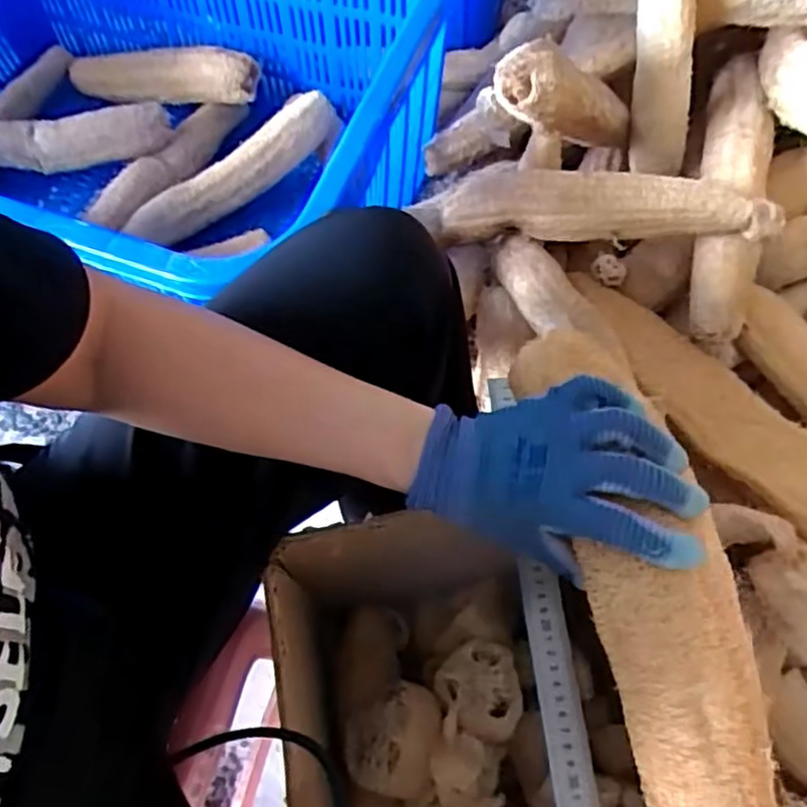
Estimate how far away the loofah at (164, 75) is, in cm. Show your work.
Endpoints: (69, 75), (260, 75)
Real span ~ 28.7 cm
Apparent span = 260 - 69 = 191 px
Focal length ~ 710 px
Depth = focal length * real span / apparent span = 710 * 28.7 / 191 = 106.7 cm
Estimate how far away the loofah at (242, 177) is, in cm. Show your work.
Endpoints: (145, 240), (332, 107)
Real span ~ 31.8 cm
Apparent span = sqrt((332 - 145)**2 + (240 - 107)**2) = 229 px
Depth = focal length * real span / apparent span = 710 * 31.8 / 229 = 98.6 cm
